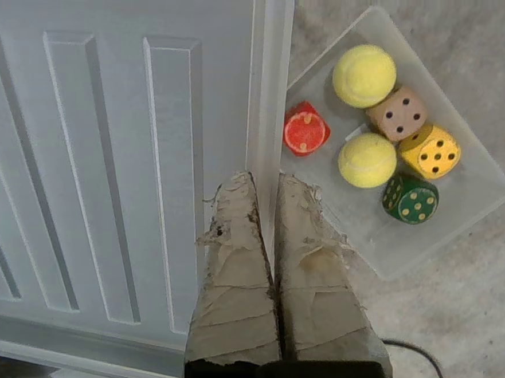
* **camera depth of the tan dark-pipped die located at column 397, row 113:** 0.405 m
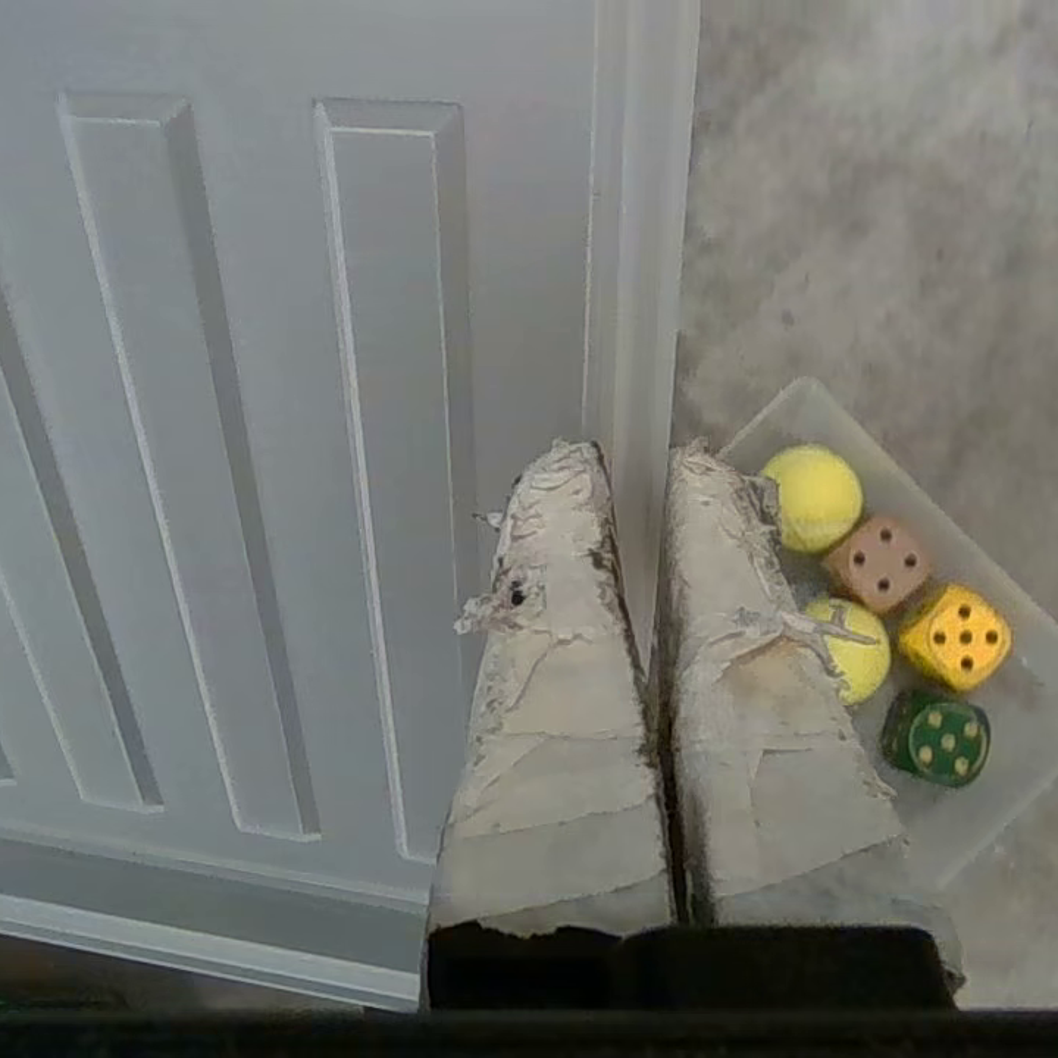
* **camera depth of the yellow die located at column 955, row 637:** 0.566 m
